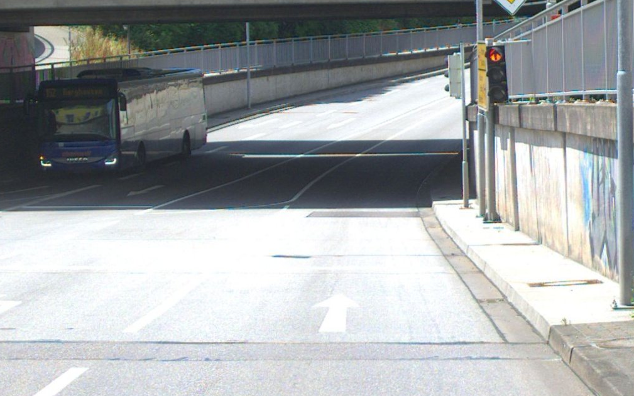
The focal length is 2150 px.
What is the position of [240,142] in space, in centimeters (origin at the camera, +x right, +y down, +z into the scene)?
(-281, -205, 7968)

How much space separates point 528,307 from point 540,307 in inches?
44.7

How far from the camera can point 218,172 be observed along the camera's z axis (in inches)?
2565

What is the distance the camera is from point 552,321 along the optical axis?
61.9ft

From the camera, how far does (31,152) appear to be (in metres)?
67.9

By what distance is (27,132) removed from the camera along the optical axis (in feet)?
221

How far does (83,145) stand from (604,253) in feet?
134

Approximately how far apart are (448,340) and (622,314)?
5.05 ft

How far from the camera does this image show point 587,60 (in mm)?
27178

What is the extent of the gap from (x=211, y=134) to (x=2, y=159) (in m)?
10.1

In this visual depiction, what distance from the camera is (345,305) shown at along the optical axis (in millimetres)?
21761

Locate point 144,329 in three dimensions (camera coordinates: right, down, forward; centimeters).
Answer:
(-147, 112, 1850)

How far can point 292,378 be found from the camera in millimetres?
14807

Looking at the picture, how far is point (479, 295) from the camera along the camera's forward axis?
75.7 ft

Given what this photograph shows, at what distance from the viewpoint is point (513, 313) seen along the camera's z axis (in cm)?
2057

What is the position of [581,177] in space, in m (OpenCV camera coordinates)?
(3.38, -0.27, 27.45)

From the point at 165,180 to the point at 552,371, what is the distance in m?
46.9

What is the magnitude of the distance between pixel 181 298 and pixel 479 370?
8051 mm
